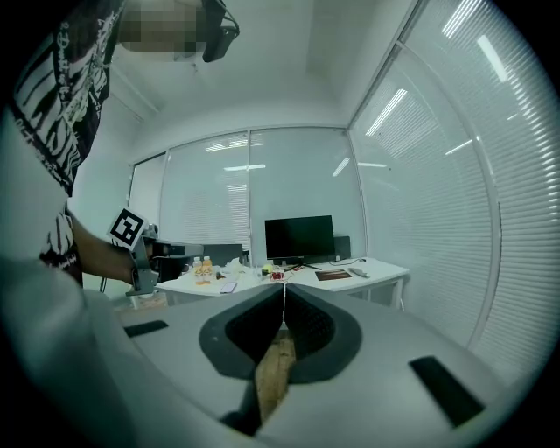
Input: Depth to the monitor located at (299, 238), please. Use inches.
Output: approximately 46.2 inches
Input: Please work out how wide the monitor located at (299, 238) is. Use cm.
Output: approximately 35.7 centimetres
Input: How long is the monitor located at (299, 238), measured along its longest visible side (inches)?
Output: approximately 24.2 inches
